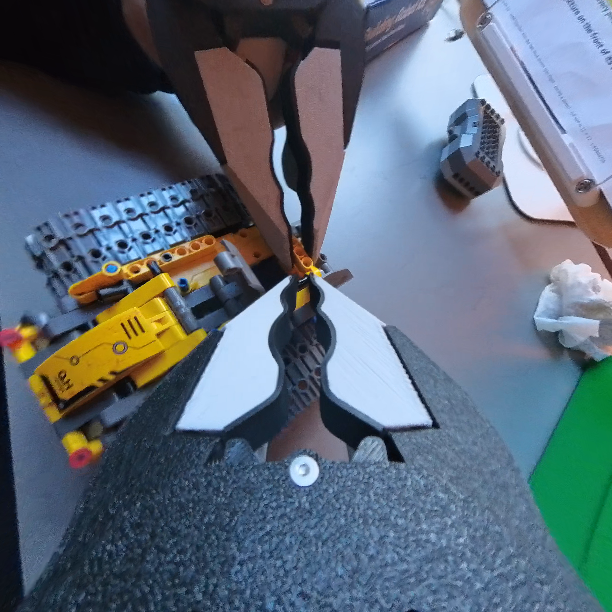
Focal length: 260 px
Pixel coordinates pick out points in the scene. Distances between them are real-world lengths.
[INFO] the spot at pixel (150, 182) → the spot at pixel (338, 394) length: 222 mm.
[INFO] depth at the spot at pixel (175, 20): 98 mm.
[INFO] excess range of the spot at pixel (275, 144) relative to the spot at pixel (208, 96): 132 mm.
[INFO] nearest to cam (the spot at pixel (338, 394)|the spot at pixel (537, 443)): The spot at pixel (338, 394).
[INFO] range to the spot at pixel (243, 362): 82 mm.
